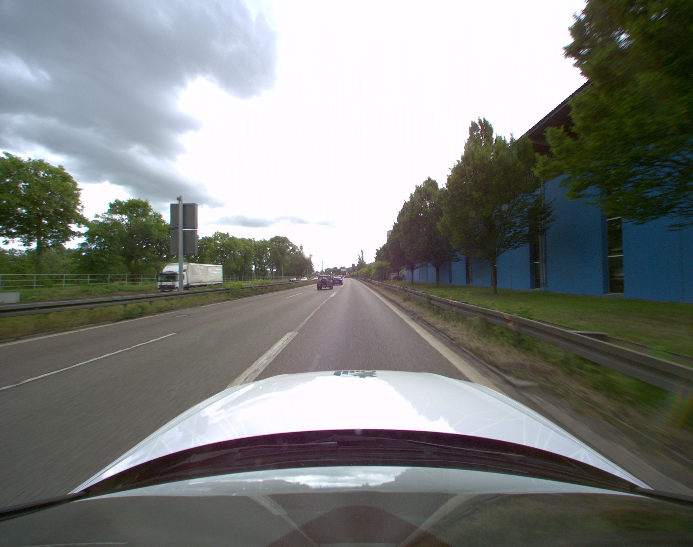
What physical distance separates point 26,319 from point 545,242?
28.5m

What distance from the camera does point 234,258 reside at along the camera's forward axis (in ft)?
210

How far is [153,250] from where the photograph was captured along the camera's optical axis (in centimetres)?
3639

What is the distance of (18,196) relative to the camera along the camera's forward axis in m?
22.7

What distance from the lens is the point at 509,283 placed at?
25.5 metres

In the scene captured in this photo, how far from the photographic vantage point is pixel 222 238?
5693 centimetres

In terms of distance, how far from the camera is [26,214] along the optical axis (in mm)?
23105

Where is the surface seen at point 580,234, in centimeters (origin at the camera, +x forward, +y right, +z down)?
(1745, 1544, -252)

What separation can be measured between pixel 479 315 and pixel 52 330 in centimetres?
1191

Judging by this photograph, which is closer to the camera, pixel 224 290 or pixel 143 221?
pixel 224 290

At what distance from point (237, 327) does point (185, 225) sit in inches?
428

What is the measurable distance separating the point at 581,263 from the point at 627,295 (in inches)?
137

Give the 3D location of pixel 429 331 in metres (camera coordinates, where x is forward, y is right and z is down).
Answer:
(6.81, 2.05, 1.54)

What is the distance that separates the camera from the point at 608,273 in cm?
1588

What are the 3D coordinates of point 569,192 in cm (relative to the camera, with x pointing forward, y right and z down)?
(889, 750, -269)

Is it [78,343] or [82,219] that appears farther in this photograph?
[82,219]

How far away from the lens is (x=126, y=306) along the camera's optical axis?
11.6 meters

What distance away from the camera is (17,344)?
641 centimetres

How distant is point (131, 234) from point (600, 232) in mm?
50444

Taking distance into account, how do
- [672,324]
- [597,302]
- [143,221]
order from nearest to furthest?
[672,324]
[597,302]
[143,221]

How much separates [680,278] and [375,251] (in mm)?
60242

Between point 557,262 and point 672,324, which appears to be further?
point 557,262

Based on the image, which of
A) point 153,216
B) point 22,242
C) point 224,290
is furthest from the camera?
point 153,216
